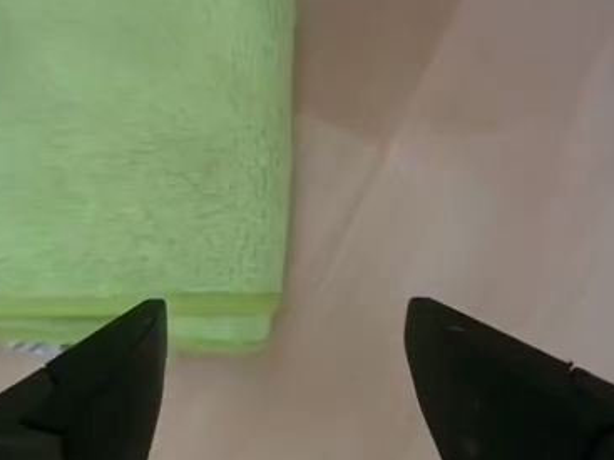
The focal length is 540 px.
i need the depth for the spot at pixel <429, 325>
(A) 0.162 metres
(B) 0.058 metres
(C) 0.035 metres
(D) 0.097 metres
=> (D) 0.097 metres
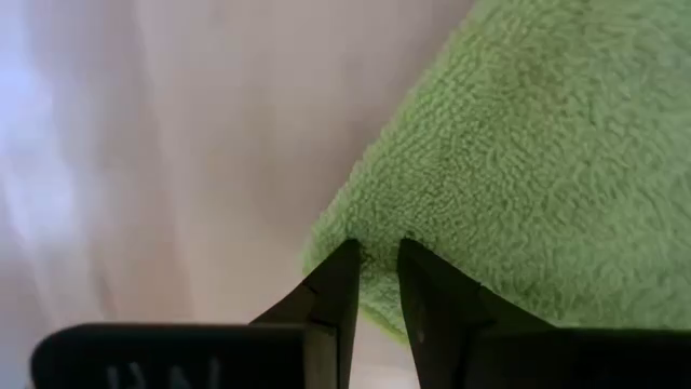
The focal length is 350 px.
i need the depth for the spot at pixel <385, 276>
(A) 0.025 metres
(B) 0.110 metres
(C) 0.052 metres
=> (B) 0.110 metres
